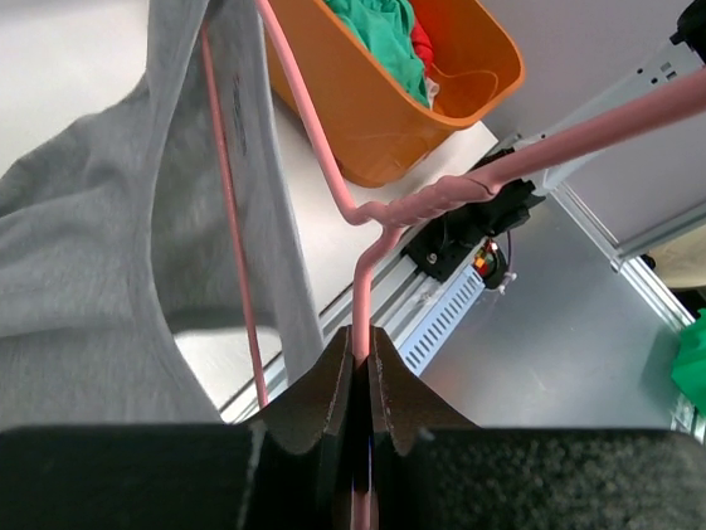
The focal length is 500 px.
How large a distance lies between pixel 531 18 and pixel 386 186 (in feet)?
1.23

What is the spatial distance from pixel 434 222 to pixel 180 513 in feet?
2.17

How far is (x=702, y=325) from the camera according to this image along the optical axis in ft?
2.79

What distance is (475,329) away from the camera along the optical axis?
2.127ft

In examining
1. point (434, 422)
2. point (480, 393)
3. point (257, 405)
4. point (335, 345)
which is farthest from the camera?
point (480, 393)

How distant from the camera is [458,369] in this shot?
23.91 inches

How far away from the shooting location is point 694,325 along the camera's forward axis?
0.87 meters

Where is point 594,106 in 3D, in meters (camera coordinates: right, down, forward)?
(0.260, -0.171, 0.526)

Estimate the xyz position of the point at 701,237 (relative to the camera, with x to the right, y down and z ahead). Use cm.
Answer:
(97.5, -7.8, 134.4)

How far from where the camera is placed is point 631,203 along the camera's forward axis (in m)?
0.84

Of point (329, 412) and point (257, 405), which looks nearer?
point (329, 412)

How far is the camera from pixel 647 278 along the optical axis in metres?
0.90

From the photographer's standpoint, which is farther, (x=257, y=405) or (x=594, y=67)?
(x=594, y=67)

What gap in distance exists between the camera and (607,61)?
0.74 metres

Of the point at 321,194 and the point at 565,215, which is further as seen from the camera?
the point at 565,215

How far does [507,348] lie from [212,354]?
1.290 feet

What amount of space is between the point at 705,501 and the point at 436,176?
2.421ft

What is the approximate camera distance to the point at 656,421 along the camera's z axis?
74.2 centimetres

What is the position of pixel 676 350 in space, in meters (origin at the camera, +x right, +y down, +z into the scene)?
(0.574, 0.152, 0.850)

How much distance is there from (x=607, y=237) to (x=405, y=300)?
48.7 centimetres

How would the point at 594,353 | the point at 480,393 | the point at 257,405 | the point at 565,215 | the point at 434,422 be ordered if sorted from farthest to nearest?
1. the point at 565,215
2. the point at 594,353
3. the point at 480,393
4. the point at 257,405
5. the point at 434,422

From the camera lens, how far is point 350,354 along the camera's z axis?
118 mm

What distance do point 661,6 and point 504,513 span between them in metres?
0.84
